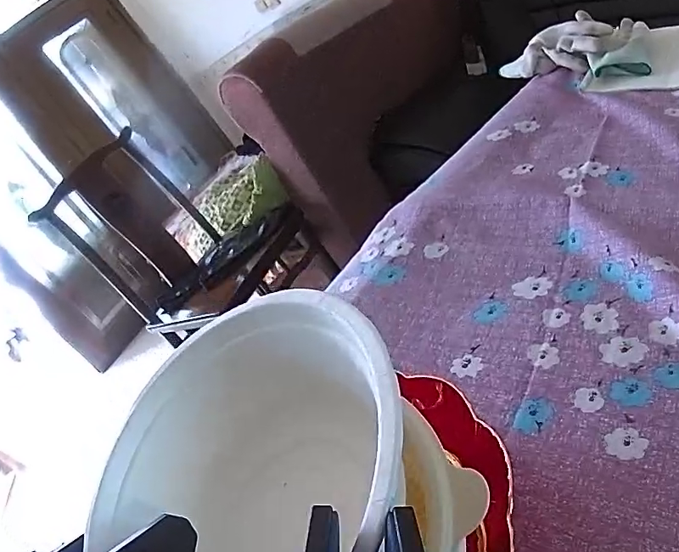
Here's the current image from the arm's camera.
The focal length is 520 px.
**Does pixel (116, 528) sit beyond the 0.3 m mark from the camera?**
No

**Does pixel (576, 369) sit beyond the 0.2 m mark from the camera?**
Yes

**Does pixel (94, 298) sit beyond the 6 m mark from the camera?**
No

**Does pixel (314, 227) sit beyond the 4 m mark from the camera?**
No

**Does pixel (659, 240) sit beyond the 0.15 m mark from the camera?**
Yes

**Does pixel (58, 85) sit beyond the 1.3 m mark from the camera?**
Yes

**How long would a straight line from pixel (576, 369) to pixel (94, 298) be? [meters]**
Approximately 3.05 m

